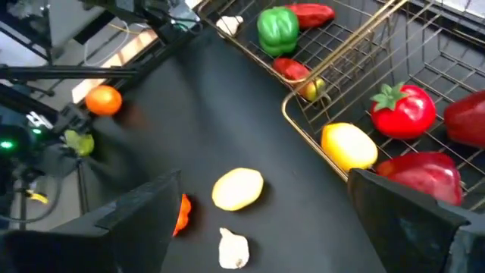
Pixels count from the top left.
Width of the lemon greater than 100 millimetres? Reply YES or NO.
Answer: NO.
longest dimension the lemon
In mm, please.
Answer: 76
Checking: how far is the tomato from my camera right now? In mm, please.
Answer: 295
